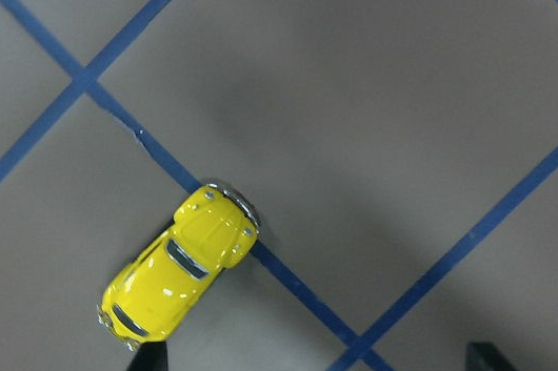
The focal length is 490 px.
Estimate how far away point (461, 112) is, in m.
0.300
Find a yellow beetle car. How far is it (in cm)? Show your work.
Location: (213, 233)
Edge pixels: (115, 336), (243, 197)
Apparent size = √((243 − 115)² + (336 − 197)²) = 189 px
True size ≈ 11.4 cm
Distance = focal length × true size ÷ apparent size = 490 × 11.4 ÷ 189 = 29.6 cm
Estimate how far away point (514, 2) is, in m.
0.294
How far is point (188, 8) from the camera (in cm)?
29.8
